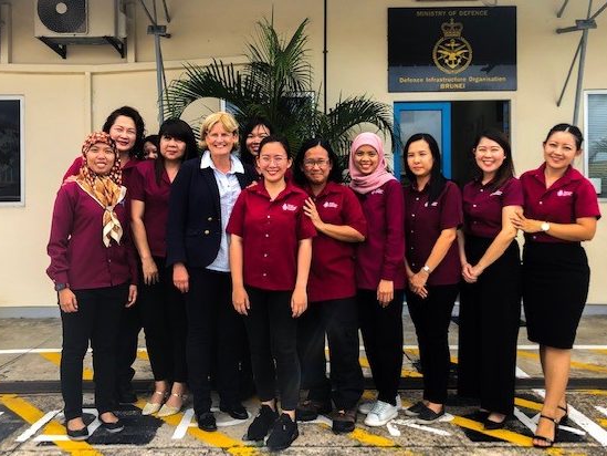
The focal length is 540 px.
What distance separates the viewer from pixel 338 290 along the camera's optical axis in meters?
3.34

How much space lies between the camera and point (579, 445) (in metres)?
3.19

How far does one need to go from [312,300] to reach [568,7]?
5408 millimetres

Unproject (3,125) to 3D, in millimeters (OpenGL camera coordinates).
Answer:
(-3718, 1270, -6762)

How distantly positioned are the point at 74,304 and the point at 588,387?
3760 millimetres

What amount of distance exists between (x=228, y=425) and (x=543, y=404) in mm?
2085

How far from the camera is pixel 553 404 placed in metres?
3.28

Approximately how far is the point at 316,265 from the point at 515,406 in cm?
182

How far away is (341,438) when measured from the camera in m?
3.31

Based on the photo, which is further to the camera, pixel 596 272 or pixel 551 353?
pixel 596 272

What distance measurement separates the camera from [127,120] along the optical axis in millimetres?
3789

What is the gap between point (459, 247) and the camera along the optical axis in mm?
3520

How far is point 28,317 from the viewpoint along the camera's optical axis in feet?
22.1

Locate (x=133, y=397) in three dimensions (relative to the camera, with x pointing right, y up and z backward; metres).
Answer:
(-1.26, -1.25, -4.00)

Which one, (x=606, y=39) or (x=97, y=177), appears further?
(x=606, y=39)

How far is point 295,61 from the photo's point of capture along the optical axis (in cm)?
535

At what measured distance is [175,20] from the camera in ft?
21.5

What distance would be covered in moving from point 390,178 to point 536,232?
0.94m

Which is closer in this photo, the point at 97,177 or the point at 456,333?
the point at 97,177

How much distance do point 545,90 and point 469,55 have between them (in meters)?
1.01

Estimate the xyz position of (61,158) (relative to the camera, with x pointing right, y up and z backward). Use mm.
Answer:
(-2987, 853, -6711)
